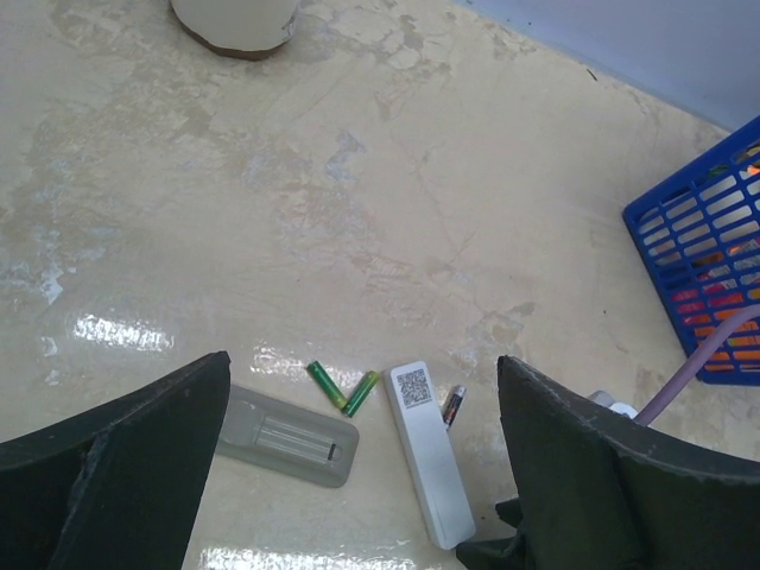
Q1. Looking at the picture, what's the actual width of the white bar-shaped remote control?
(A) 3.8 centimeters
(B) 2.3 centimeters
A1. A

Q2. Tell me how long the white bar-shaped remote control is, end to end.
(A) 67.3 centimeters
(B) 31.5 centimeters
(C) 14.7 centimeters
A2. C

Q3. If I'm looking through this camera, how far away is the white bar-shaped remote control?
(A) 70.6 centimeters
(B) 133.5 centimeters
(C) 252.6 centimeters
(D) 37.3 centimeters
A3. D

